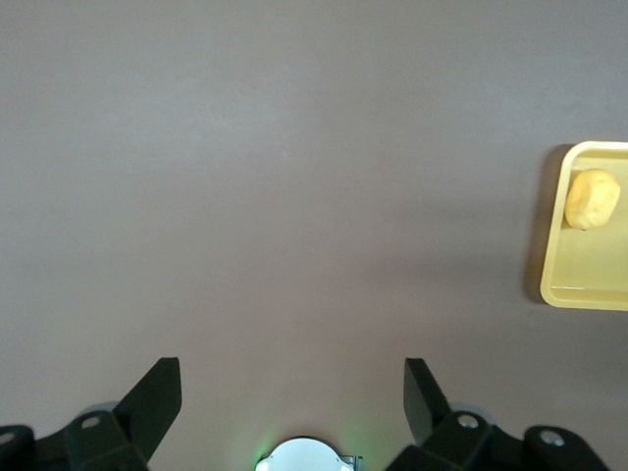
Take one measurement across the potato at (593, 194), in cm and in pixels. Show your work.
Actual span ≈ 9.2 cm
Opposite edges: (582, 229), (601, 170)
Span in the image = √((601 − 582)² + (229 − 170)²) = 62 px
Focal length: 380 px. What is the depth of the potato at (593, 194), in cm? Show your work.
Distance = focal length × actual span / span in the image = 380 × 9.2 / 62 = 56.4 cm
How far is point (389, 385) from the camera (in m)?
0.68
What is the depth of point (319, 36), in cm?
57.0
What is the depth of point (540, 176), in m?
0.59
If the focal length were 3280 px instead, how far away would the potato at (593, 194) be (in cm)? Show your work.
Distance = focal length × actual span / span in the image = 3280 × 9.2 / 62 = 486.7 cm
